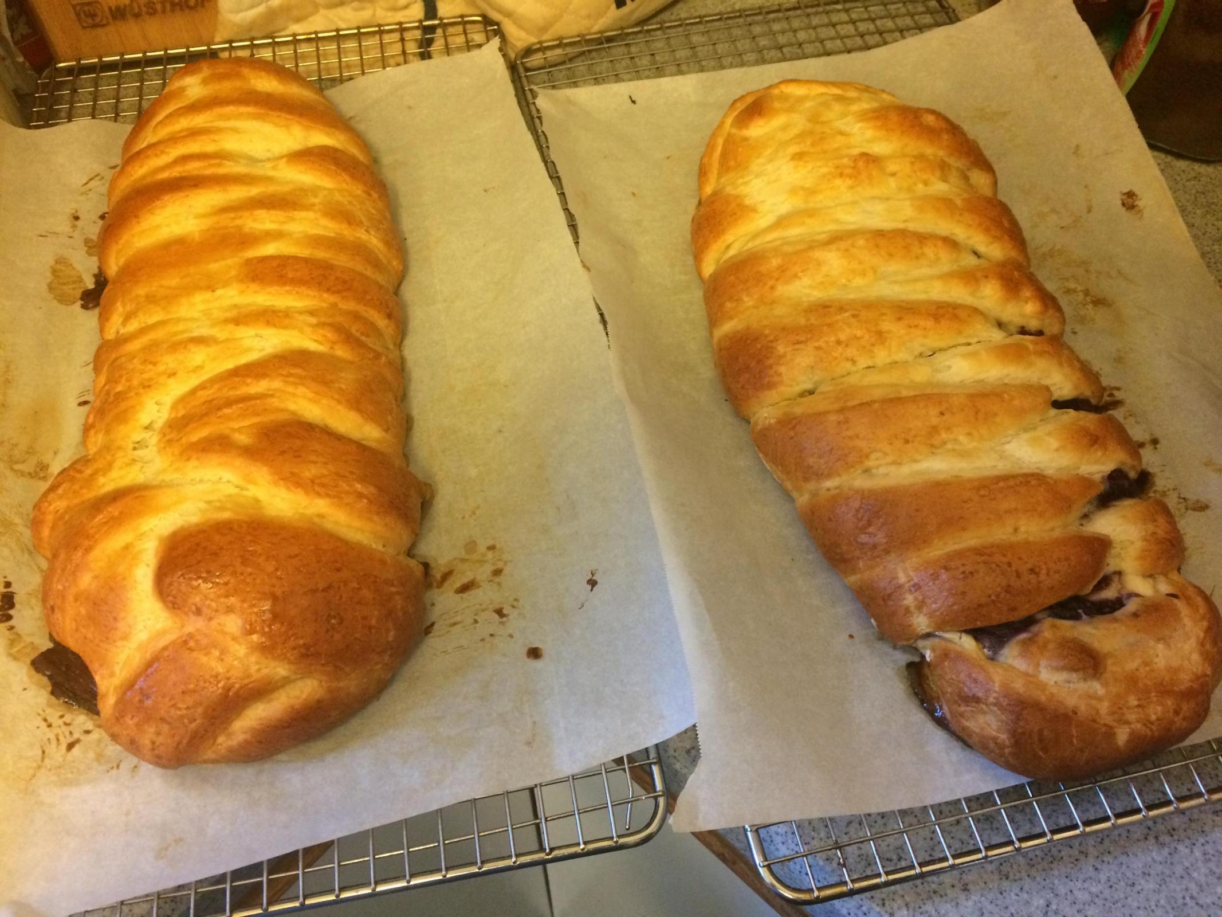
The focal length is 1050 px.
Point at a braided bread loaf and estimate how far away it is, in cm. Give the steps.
Position in the image: (239, 431)
Edge pixels: (224, 758), (258, 64)
Size in the image = sqrt((258 - 224)^2 + (758 - 64)^2) = 695 px
True size ≈ 29.0 cm
Depth = focal length * true size / size in the image = 1050 * 29.0 / 695 = 43.8 cm
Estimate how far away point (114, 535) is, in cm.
41.0
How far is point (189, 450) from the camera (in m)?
0.425
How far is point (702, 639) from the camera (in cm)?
40.0
